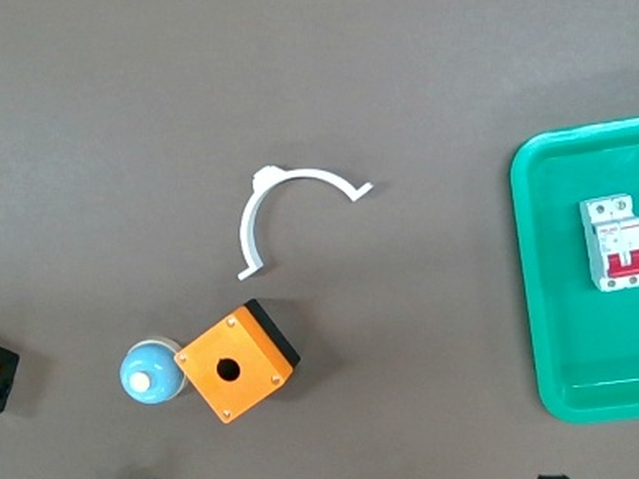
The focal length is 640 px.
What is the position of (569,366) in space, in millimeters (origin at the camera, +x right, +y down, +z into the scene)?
(231, 118, 563)

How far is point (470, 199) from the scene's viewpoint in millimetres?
564

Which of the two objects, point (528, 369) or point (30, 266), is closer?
point (528, 369)

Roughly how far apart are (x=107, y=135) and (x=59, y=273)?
0.148 metres

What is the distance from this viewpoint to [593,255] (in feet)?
1.667

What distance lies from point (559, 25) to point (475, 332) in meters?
0.281

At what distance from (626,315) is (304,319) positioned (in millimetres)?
299

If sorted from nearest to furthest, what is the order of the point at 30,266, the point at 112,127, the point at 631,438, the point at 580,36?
the point at 580,36
the point at 631,438
the point at 112,127
the point at 30,266

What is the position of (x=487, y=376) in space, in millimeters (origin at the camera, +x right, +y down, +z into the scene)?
(158, 130, 583)

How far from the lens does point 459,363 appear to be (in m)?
0.587

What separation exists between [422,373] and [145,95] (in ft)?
1.209

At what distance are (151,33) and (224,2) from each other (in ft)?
0.244

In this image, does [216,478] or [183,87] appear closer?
[183,87]

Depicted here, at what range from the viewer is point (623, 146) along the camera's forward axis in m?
0.527

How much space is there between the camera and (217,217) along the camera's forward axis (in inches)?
24.35

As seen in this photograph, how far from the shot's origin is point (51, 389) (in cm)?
68.6

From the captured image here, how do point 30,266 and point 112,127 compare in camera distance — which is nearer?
point 112,127

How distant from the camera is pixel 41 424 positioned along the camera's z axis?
69.4 cm

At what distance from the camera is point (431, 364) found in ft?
1.947

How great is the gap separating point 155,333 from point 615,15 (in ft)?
1.698

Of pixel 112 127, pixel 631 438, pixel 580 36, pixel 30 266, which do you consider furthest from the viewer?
pixel 30 266

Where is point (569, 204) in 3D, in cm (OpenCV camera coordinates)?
(22.1, -3.1, 54.4)

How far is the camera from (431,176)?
22.38 inches
